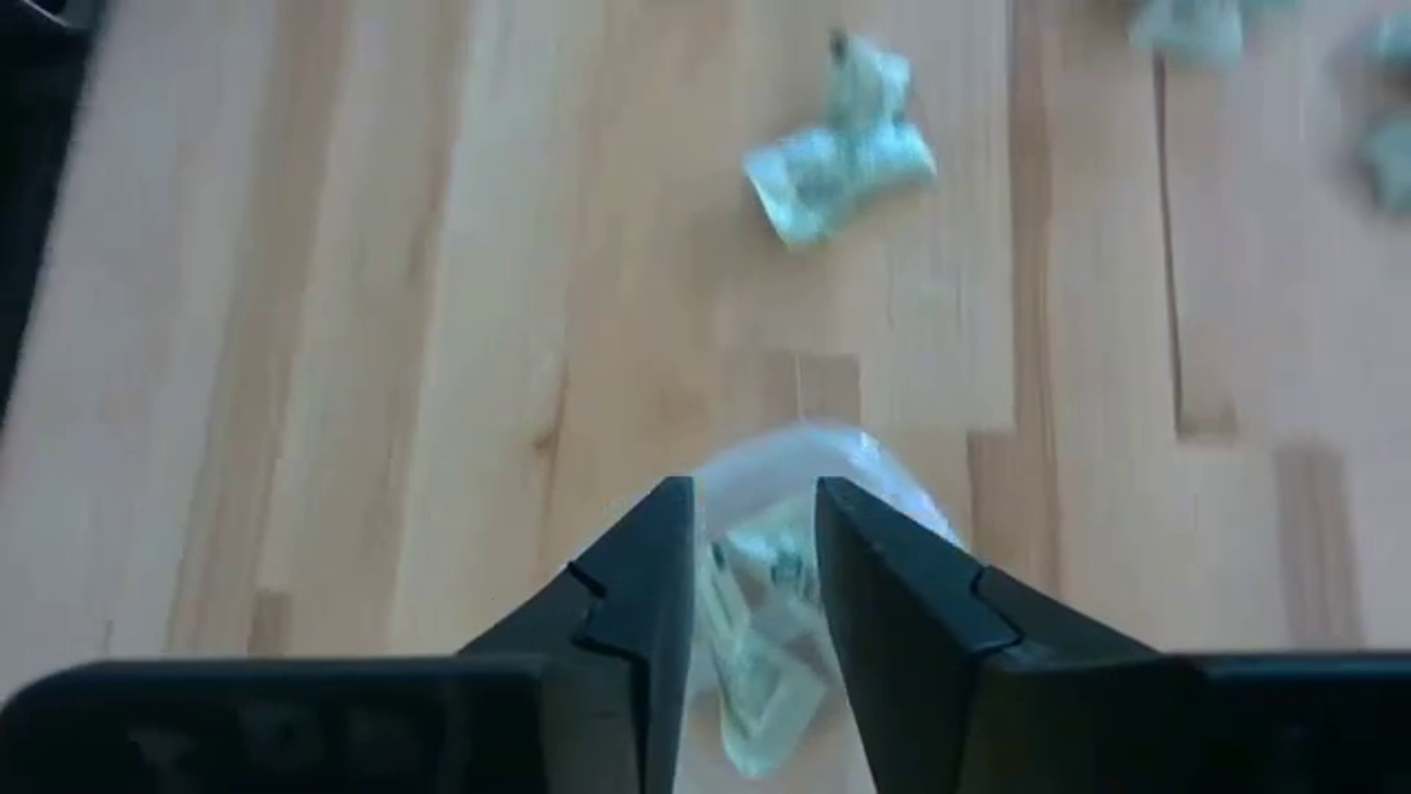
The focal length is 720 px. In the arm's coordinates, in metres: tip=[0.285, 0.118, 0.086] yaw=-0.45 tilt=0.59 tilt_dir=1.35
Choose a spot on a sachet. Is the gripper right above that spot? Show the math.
Sachet: at (761, 642)
Spot straight below the gripper: (788, 529)
Gap right in the picture ≈ -0.007 m
Gap up in the picture ≈ -0.029 m
Picture right, in the arm's axes = (cos(yaw), sin(yaw)) = (cos(-0.45), sin(-0.45)) = (0.900, -0.435)
Picture up, in the arm's axes = (-sin(yaw), cos(yaw)) = (0.435, 0.900)
Move = gap right × picture right + gap up × picture up = -0.007 × (0.900, -0.435) + (-0.029) × (0.435, 0.900) = (-0.019, -0.023) m
Goal = tip + move = (0.285, 0.118) + (-0.019, -0.023) = (0.266, 0.095) m
Distance to move = √((-0.019)² + (-0.023)²) = 0.030 m
Lined up (within 0.02 m)? 0.030 ≥ 0.02, so no
